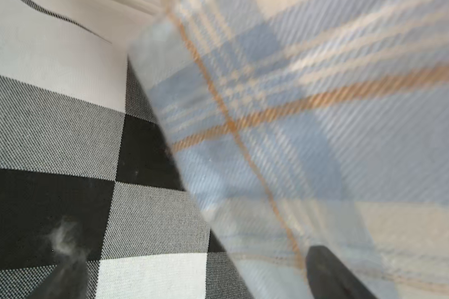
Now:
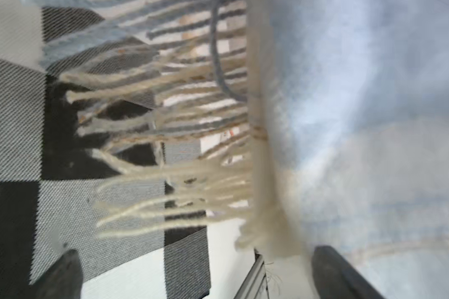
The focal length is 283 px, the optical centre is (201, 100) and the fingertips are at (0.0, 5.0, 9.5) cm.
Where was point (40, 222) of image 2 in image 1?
[112, 207]
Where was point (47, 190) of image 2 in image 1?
[118, 188]
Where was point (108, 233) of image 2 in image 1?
[160, 228]
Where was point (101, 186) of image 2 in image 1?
[157, 192]
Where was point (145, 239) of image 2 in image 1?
[190, 240]
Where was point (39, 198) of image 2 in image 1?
[113, 192]
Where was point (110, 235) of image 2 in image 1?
[160, 229]
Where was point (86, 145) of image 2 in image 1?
[148, 163]
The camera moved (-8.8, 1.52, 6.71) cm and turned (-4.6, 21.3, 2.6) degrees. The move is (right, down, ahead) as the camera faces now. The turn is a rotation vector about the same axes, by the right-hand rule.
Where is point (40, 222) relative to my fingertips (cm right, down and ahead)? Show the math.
Match in image 1: (112, 207)
Lens distortion: small
With the camera's turn undone = (112, 207) rotated by (4.6, -21.3, -2.6) degrees = (-15, 209)
Disparity in x = -15 - 40 = -55 px
Pixels from centre = -15 - 201 = -216 px
Depth = (focal length * move right - pixels from centre * move ahead) / disparity = (283 * (-8.8) - (-216) * 6.71) / (-55) = (-2490.4 - (-1449.36)) / (-55) = -1041.04 / (-55) = 18.9 cm
Right of the camera ~ -10.8 cm
Down from the camera ~ 7.7 cm
From the fingertips = (right, down, depth) - fingertips = (-10.8, 7.7, 18.9) - (0.0, 5.0, 9.5) = (-10.8, 2.7, 9.4) cm
Would closing now pinch that exact spot? no
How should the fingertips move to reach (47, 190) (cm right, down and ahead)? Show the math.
Match in image 1: (118, 188)
Lens distortion: small
With the camera's turn undone = (118, 188) rotated by (4.6, -21.3, -2.6) degrees = (-8, 186)
Disparity in x = -8 - 47 = -55 px
Pixels from centre = -8 - 201 = -209 px
Depth = (focal length * move right - pixels from centre * move ahead) / disparity = (283 * (-8.8) - (-209) * 6.71) / (-55) = (-2490.4 - (-1402.39)) / (-55) = -1088.01 / (-55) = 19.8 cm
Right of the camera ~ -10.8 cm
Down from the camera ~ 6.0 cm
From the fingertips = (right, down, depth) - fingertips = (-10.8, 6.0, 19.8) - (0.0, 5.0, 9.5) = (-10.8, 1.0, 10.3) cm
Would closing now pinch that exact spot? no
